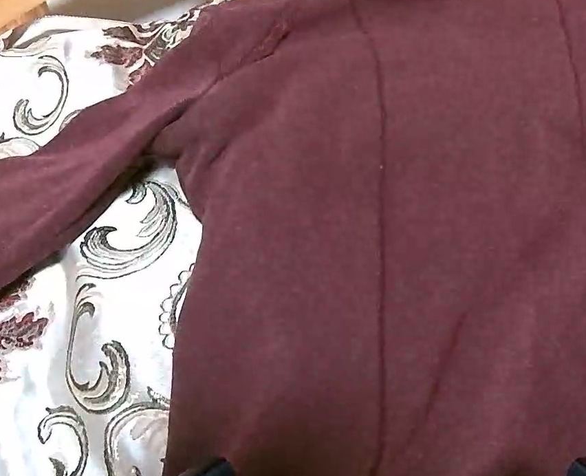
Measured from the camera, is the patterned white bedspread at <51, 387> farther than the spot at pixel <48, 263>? Nope.
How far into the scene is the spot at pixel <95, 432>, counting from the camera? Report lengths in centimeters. ~22.3 cm.
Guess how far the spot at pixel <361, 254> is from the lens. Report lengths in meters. ~0.231 m.
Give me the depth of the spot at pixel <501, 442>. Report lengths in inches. ~6.1 in.
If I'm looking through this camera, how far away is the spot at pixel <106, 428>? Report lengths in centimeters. ~22.1 cm.
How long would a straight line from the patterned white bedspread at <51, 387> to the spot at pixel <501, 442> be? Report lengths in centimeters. ~22.2 cm.
